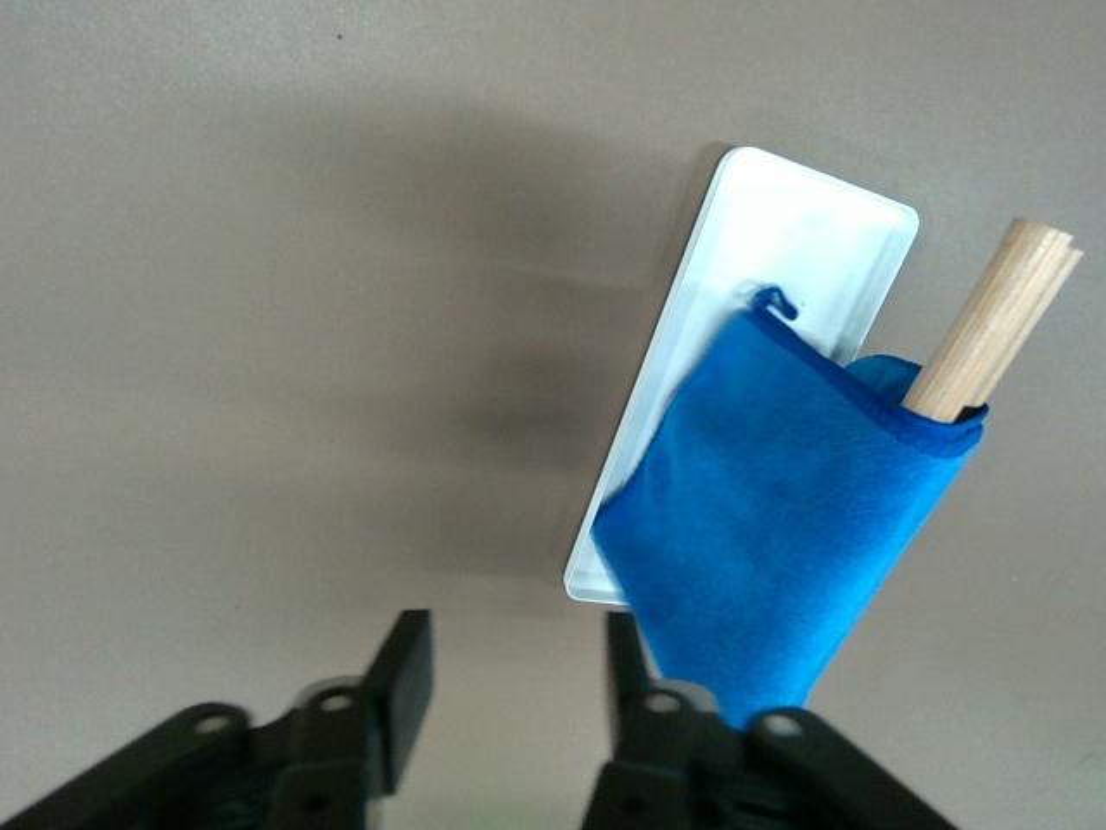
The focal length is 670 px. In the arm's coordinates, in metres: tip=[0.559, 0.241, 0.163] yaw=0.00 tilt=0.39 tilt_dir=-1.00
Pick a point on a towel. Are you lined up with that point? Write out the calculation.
Towel: pixel (785, 483)
Going straight down, the gripper lands at: (457, 414)
Offset right in the image: about 0.110 m
Offset up in the image: about 0.003 m
Image right, in the arm's axes = (cos(yaw), sin(yaw)) = (cos(0.00), sin(0.00)) = (1.000, 0.000)
Image up, in the arm's axes = (-sin(yaw), cos(yaw)) = (0.000, 1.000)
Move = offset right * image right + offset up * image up = 0.110 * (1.000, 0.000) + 0.003 * (0.000, 1.000) = (0.110, 0.003) m
Target = tip + move = (0.559, 0.241) + (0.110, 0.003) = (0.669, 0.244) m
Distance to move = sqrt(0.110^2 + 0.003^2) = 0.110 m
Lined up (within 0.02 m)? 0.110 >= 0.02, so no
